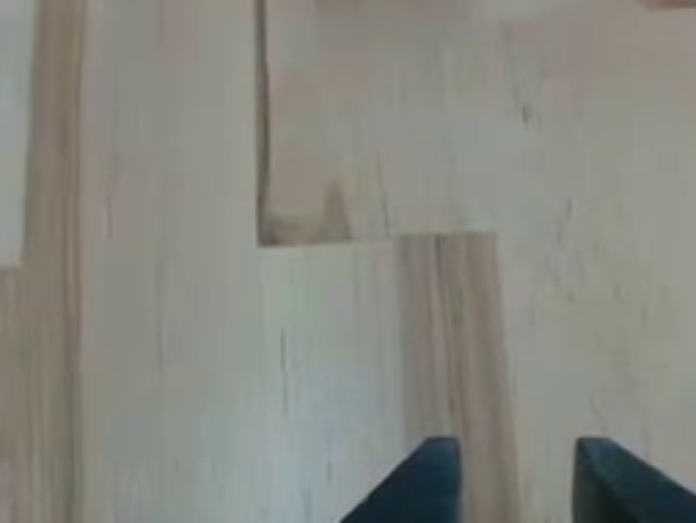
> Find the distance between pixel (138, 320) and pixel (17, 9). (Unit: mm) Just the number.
70
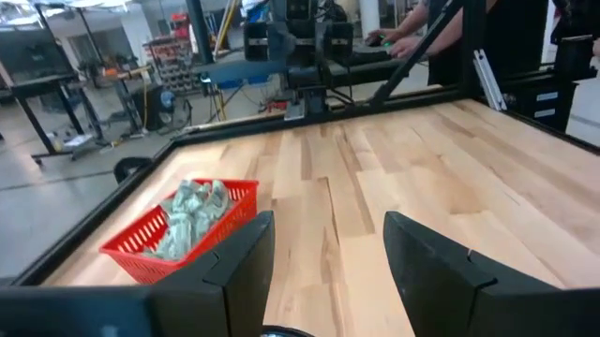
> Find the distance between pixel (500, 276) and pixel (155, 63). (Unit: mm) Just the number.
3554
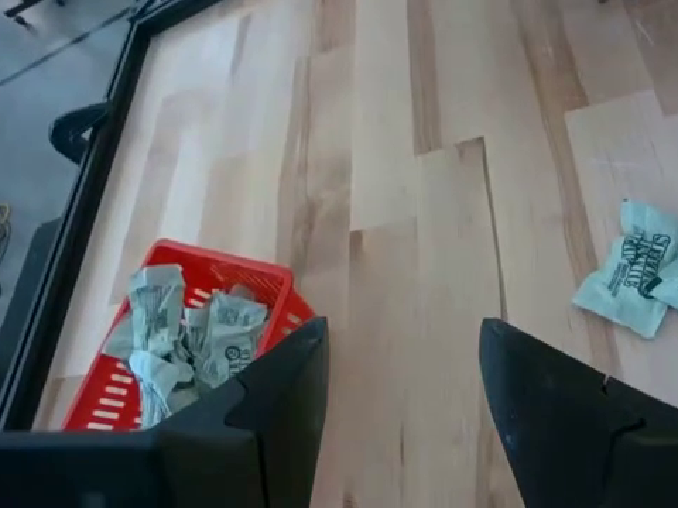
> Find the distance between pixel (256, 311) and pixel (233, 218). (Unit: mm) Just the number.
114
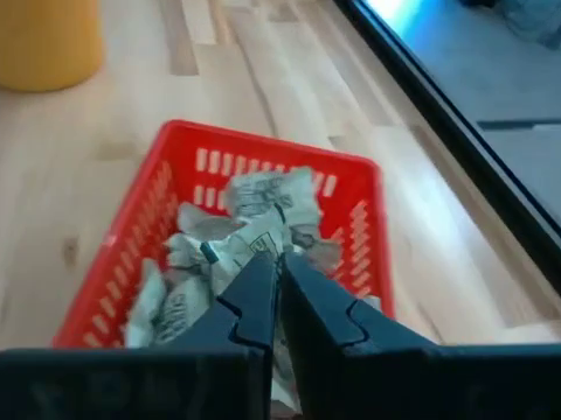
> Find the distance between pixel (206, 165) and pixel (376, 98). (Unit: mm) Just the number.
202
